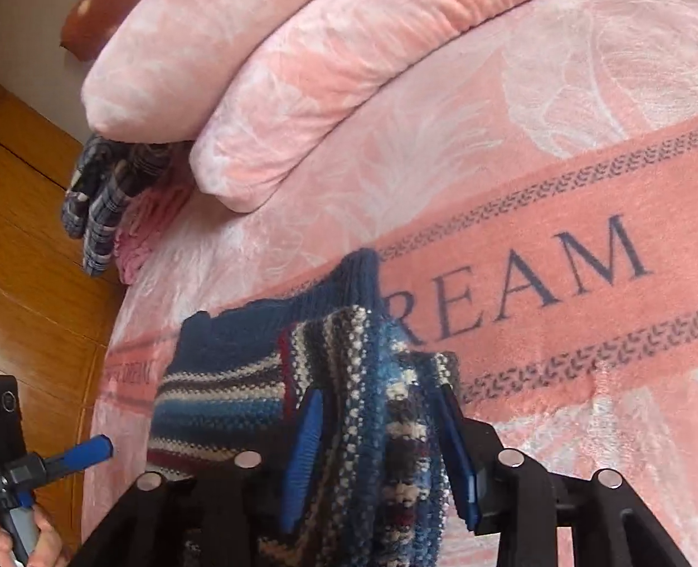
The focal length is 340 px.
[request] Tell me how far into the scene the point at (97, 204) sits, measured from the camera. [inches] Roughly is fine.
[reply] Depth: 28 inches.
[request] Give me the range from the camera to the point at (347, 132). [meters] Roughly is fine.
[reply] It's roughly 0.39 meters from the lens.
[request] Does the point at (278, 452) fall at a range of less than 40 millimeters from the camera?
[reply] Nope
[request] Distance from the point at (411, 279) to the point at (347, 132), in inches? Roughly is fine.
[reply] Estimated: 10 inches.
